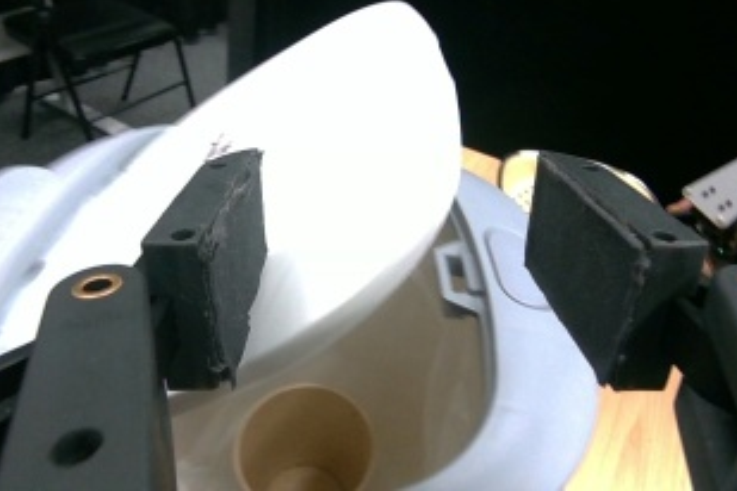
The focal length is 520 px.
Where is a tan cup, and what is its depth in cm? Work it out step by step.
Pixel: (304, 439)
Edge pixels: (239, 437), (370, 437)
Size in the image = 370 − 239 = 131 px
Actual size ≈ 7.1 cm
Distance from the camera = focal length × actual size ÷ size in the image = 520 × 7.1 ÷ 131 = 28.2 cm
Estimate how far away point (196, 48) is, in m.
2.540
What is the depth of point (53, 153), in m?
1.807
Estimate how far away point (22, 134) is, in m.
1.850
